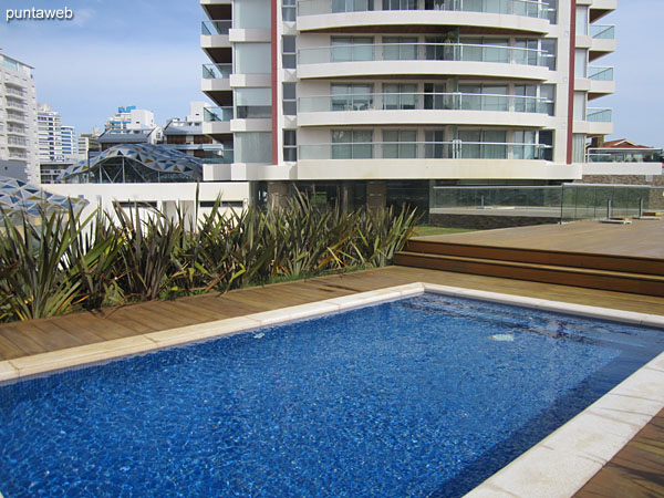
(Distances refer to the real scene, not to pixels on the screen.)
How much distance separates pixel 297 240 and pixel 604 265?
16.2 ft

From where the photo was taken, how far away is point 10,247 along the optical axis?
19.6ft

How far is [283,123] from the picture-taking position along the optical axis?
27.8m

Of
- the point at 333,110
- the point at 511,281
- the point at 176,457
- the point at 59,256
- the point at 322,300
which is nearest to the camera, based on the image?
the point at 176,457

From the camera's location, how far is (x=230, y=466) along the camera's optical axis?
320cm

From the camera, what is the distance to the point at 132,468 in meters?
3.17

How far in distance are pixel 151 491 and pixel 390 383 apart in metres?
2.21

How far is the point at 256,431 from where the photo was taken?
3652 millimetres

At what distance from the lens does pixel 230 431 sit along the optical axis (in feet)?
12.0

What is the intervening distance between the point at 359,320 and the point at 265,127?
77.0ft

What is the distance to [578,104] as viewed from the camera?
3234 cm

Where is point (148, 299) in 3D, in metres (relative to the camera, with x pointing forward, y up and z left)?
(6.95, -0.67, 2.45)

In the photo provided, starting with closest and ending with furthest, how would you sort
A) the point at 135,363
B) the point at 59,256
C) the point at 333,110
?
the point at 135,363 < the point at 59,256 < the point at 333,110

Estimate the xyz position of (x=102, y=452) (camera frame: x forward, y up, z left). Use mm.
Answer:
(3377, -1320, 1493)

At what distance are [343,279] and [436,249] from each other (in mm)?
2697

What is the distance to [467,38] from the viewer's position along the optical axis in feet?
91.1

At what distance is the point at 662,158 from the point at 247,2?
29.7 metres

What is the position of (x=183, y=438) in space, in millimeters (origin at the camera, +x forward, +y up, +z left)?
(3543, -1294, 1015)

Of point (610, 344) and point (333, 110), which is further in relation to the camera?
point (333, 110)

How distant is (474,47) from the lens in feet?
85.6

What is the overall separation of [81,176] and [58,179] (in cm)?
262

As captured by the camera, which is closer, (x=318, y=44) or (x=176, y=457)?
(x=176, y=457)

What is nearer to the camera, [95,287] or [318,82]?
[95,287]
